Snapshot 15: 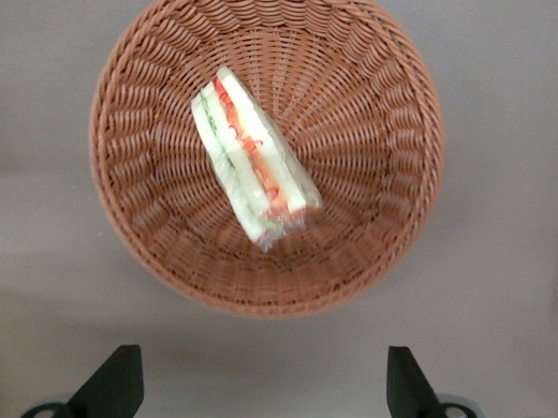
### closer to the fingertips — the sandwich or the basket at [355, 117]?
the sandwich

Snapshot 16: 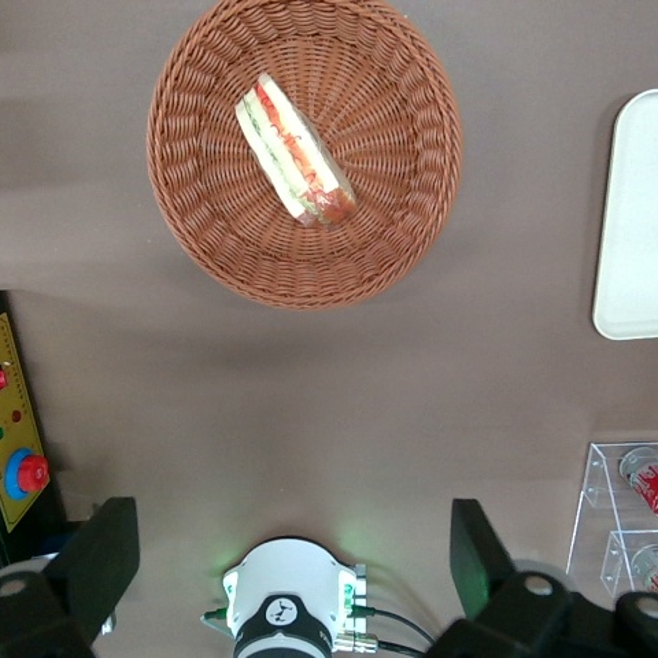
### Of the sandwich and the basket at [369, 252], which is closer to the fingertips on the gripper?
the sandwich

